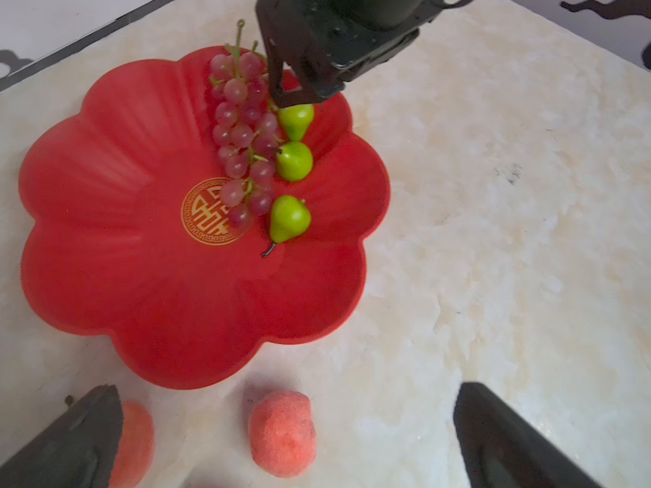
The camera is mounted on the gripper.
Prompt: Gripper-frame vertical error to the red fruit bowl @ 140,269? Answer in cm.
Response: down 6.9

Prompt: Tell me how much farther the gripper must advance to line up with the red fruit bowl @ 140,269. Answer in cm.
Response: 15.2

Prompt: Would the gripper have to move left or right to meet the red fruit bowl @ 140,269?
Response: left

